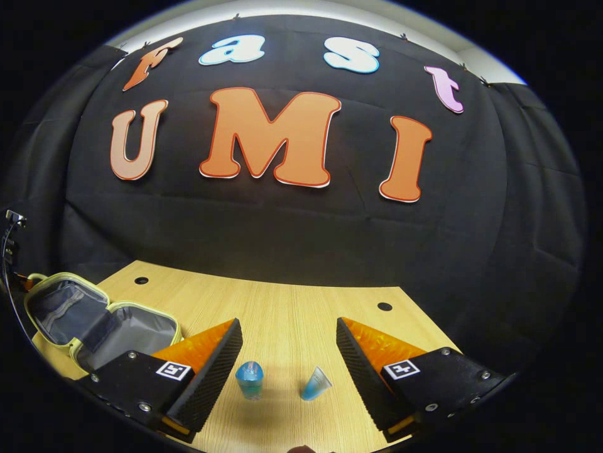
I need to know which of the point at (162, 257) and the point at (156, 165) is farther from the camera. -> The point at (162, 257)
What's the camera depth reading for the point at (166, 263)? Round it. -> About 0.61 meters
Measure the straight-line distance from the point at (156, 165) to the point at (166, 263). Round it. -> About 0.40 meters
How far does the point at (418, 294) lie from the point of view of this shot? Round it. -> About 0.71 meters
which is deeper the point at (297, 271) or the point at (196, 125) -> The point at (297, 271)
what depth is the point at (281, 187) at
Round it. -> About 0.53 meters
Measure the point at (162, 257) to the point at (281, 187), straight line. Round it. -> About 0.51 meters
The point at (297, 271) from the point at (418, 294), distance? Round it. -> About 0.54 meters
